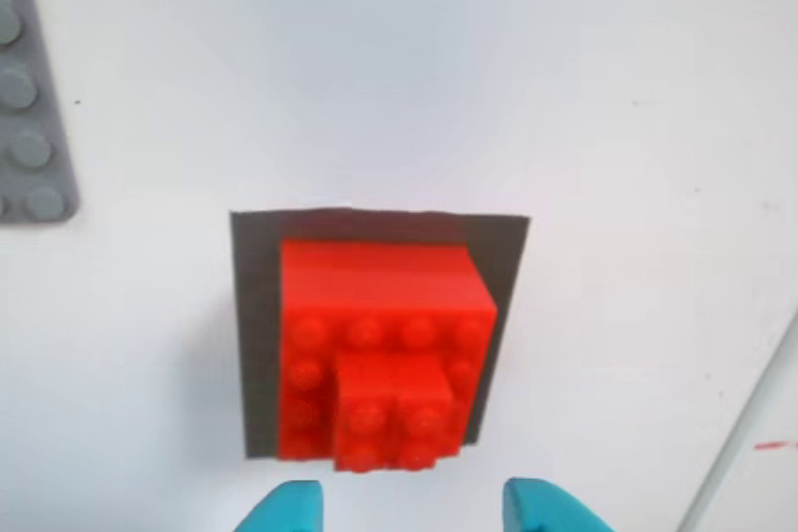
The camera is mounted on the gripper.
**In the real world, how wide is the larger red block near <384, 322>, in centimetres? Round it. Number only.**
3

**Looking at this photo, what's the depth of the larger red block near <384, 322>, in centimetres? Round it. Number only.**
9

